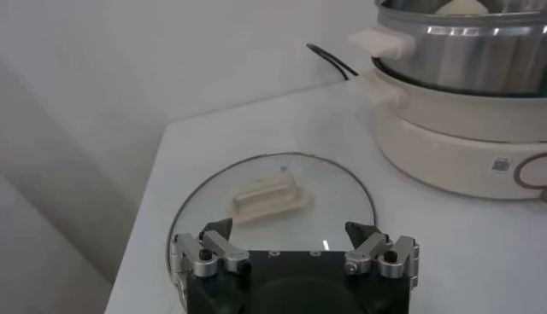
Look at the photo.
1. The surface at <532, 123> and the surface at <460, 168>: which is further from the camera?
The surface at <460, 168>.
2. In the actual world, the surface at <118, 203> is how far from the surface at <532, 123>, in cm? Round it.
Approx. 81 centimeters.
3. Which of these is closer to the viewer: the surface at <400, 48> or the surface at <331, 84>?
The surface at <400, 48>.
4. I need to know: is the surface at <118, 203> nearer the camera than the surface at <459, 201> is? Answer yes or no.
No.
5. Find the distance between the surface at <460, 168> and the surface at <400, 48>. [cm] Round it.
Approx. 16 centimeters.
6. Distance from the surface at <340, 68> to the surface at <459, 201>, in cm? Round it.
Approx. 40 centimeters.
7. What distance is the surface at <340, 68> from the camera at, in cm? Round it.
Approx. 64 centimeters.
